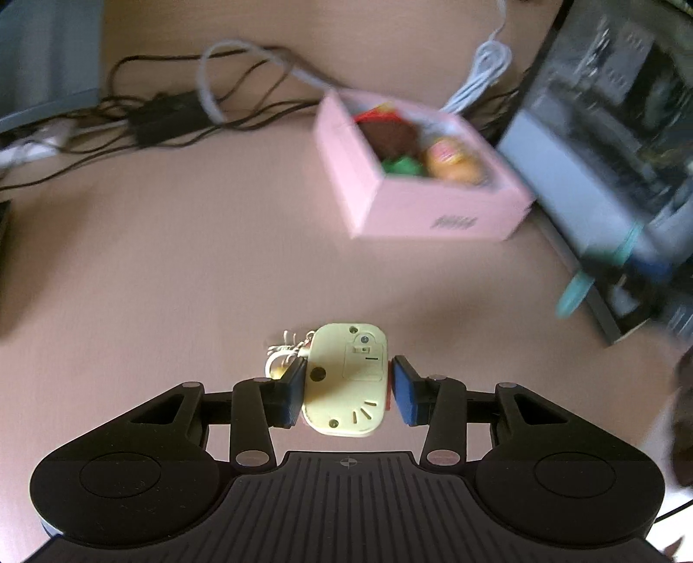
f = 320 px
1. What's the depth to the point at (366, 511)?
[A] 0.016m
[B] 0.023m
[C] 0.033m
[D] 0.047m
[D] 0.047m
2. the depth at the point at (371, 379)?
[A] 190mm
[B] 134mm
[B] 134mm
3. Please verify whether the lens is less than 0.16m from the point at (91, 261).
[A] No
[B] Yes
[A] No
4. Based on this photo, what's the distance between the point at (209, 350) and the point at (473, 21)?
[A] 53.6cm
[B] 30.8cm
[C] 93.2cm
[A] 53.6cm
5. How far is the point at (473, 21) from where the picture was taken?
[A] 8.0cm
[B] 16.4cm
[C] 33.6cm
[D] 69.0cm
[C] 33.6cm
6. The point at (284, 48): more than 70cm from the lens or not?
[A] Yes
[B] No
[B] No
